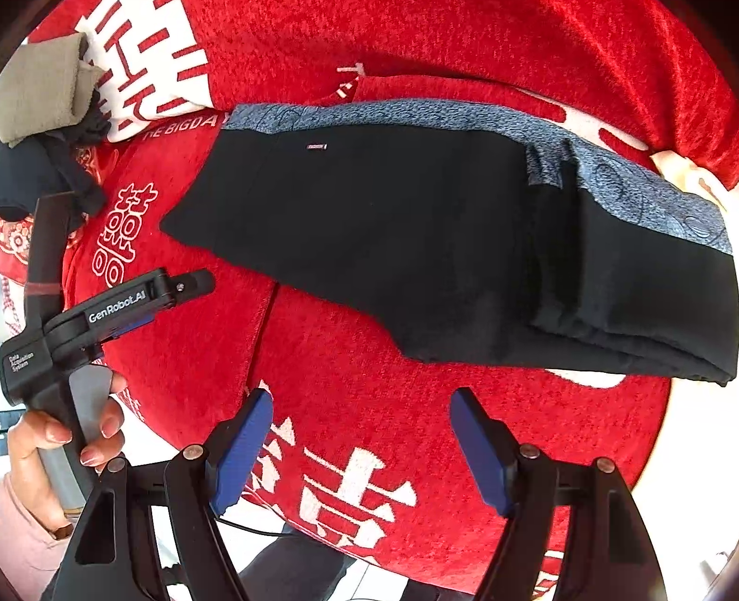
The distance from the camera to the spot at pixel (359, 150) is 0.239 meters.
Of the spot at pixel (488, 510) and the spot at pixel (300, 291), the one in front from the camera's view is the spot at pixel (488, 510).
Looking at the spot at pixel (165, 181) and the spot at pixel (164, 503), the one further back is the spot at pixel (165, 181).
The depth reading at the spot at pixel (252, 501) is 0.276 meters.
